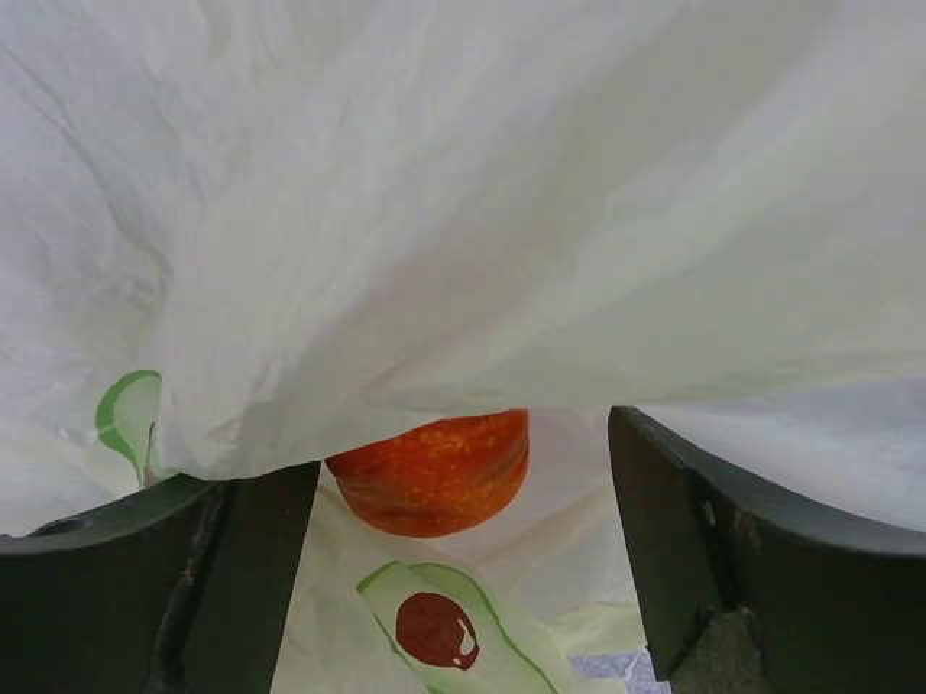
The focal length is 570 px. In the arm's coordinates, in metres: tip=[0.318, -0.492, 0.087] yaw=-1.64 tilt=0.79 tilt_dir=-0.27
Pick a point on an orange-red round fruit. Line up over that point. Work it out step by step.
Orange-red round fruit: at (436, 469)
Going straight down, the gripper lands at: (464, 419)
Offset right in the picture ~ -0.008 m
Offset up in the picture ~ -0.012 m
Picture right, in the arm's axes = (cos(yaw), sin(yaw)) = (cos(-1.64), sin(-1.64)) = (-0.069, -0.998)
Picture up, in the arm's axes = (-sin(yaw), cos(yaw)) = (0.998, -0.069)
Move = offset right * picture right + offset up * picture up = -0.008 * (-0.069, -0.998) + (-0.012) * (0.998, -0.069) = (-0.011, 0.009) m
New position = tip + move = (0.318, -0.492) + (-0.011, 0.009) = (0.307, -0.483) m
Distance to move = sqrt((-0.011)**2 + 0.009**2) = 0.014 m
Lined up before the move (within 0.02 m)? 0.014 < 0.02, so yes
